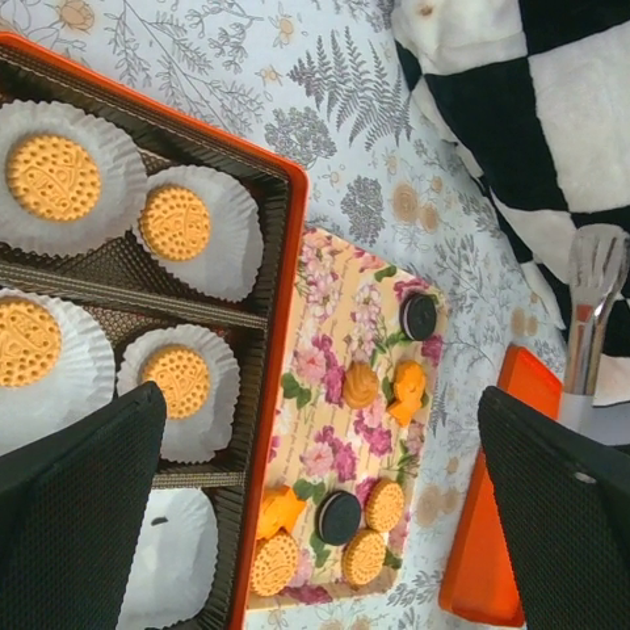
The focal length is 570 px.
**Question:** For avoiding the black cookie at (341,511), which lateral direction is correct for the gripper?
**Answer:** left

**Question:** Quick one: is the gripper right or left of the patterned cloth at (280,71) in the frame?
**Answer:** right

**Question:** Would a 10 inches advance of the gripper push its fingertips past the spot where they're even with the floral tray at (341,449)? Write 1 for yes and 0 for no.
**Answer:** 1

